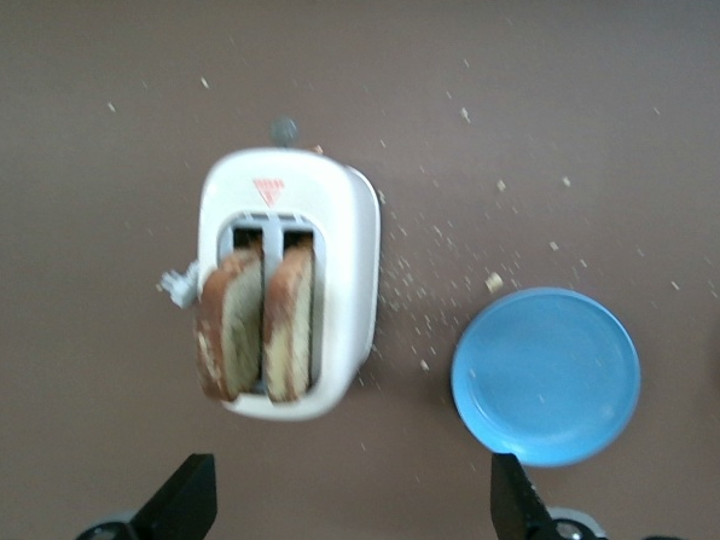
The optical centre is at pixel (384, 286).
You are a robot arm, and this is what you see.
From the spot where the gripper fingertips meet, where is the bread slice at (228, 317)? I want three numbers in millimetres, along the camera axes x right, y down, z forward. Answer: (-96, -41, 157)
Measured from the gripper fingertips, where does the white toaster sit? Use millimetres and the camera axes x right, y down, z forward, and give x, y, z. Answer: (-74, -132, 197)
